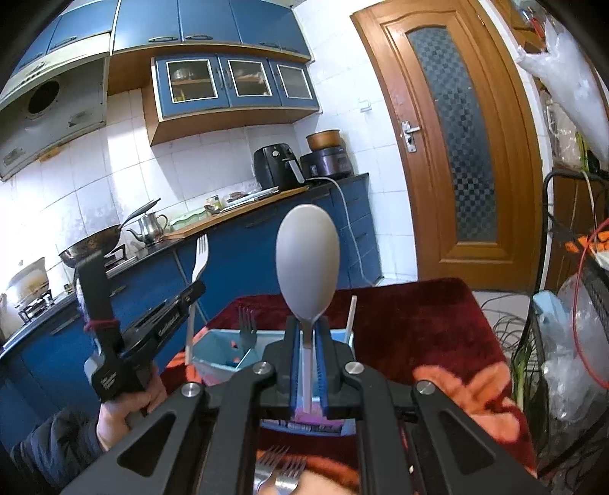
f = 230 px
Q1. how far is it pixel (495,182) to pixel (349,197)
Report lengths in m. No need to be exact. Tell me briefly.
A1. About 0.88 m.

Q2. How big is the depth gap between pixel (495,182) and pixel (317,447)? Report lengths in m. No need to be exact. Tell me briefly.
A2. Close to 0.67 m.

Q3. What distance separates pixel (459,154) from the camera? Report lengths in m. No need to be exact. Tell me briefly.
A3. Its depth is about 0.93 m.

Q4. I need to know: is pixel (259,260) over 2.3 m from the camera?
A4. No

